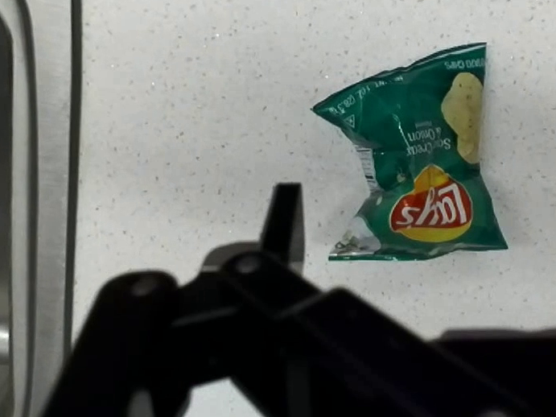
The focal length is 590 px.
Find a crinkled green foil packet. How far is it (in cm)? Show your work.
Pixel: (422, 154)
Opposite edges: (397, 67), (420, 260)
Size in pixels = √((420 − 397)² + (260 − 67)²) = 194 px
Actual size ≈ 13.3 cm
Distance = focal length × actual size / size in pixels = 590 × 13.3 / 194 = 40.4 cm
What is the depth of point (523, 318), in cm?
48.6
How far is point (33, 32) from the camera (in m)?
0.406
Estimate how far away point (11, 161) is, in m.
0.444
